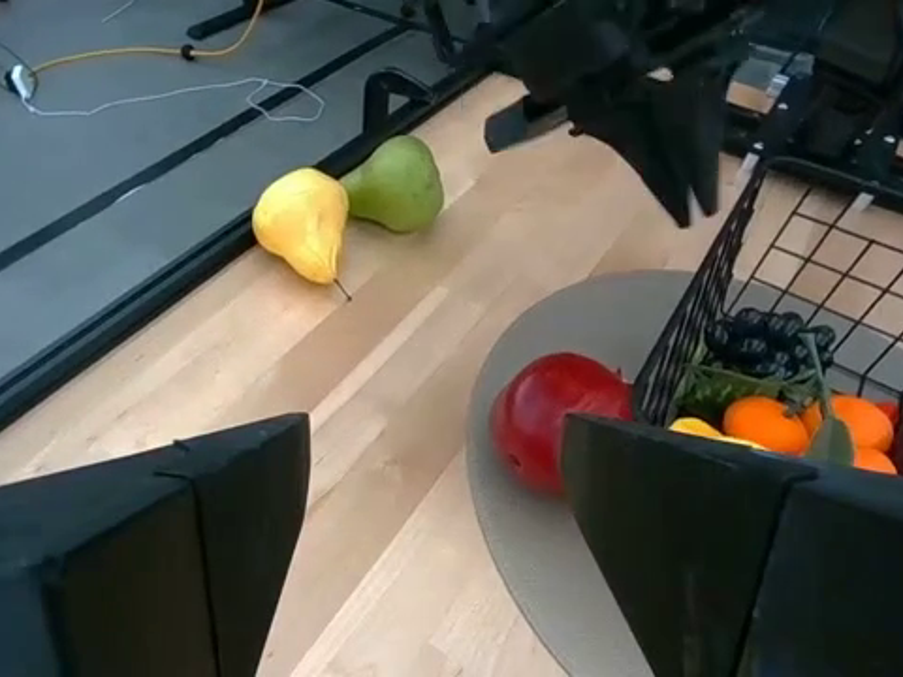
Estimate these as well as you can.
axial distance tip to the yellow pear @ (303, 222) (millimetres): 401
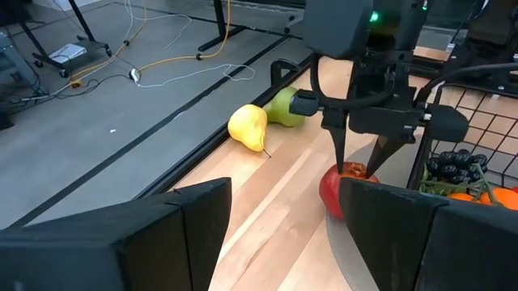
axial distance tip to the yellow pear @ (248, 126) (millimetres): 395
